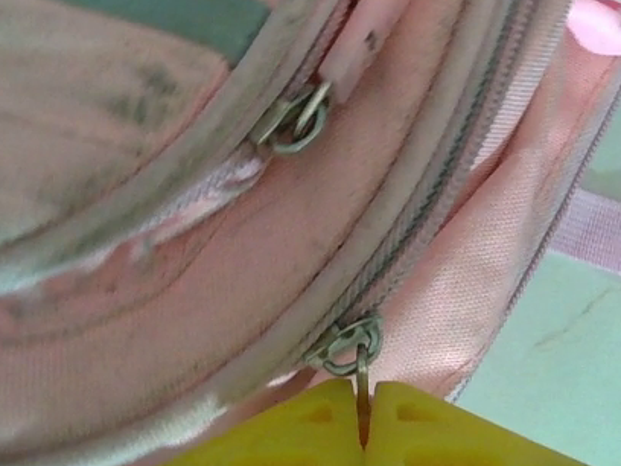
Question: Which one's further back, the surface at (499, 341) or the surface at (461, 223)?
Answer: the surface at (499, 341)

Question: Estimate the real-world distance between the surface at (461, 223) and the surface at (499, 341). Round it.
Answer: 8 centimetres

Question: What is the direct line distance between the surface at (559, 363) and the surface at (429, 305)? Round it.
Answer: 9 centimetres

